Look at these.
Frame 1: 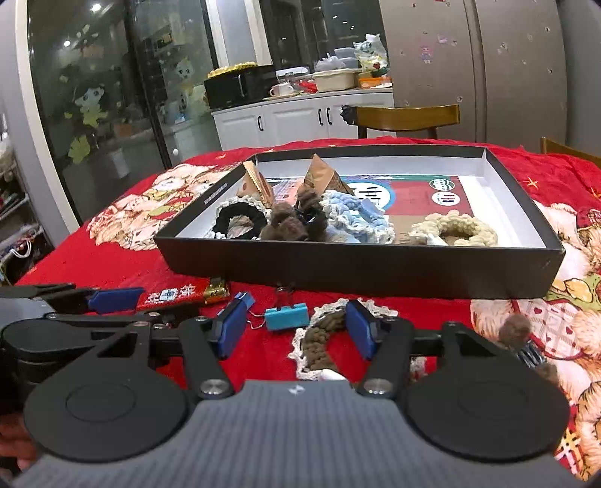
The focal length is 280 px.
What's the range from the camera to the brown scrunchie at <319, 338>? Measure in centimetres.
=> Depth: 15cm.
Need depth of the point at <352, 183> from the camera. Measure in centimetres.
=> Roughly 33cm.
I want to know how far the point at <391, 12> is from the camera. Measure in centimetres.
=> Maybe 90cm.
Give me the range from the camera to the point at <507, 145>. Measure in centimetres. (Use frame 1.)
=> Maybe 100cm.
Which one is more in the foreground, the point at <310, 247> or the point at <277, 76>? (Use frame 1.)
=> Looks like the point at <310, 247>.
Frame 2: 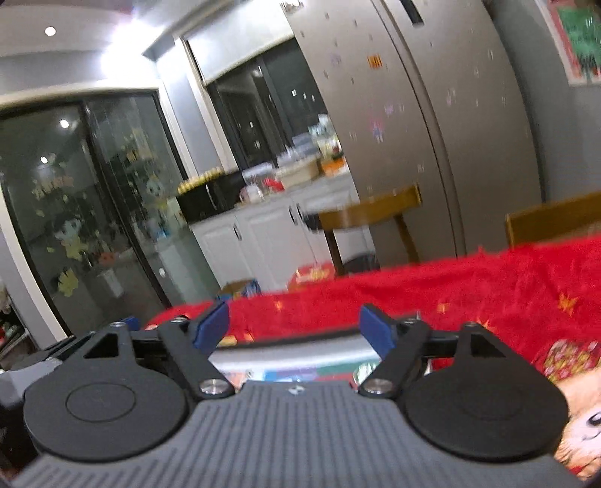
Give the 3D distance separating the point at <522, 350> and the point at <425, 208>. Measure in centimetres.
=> ~109cm
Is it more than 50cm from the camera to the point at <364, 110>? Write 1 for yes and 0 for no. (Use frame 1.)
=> 1
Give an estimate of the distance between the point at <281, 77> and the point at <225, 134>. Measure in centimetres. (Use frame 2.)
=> About 70cm.
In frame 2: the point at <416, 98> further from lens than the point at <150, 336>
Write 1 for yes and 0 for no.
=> 1
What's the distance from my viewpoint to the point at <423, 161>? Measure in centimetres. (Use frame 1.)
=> 32cm, roughly.
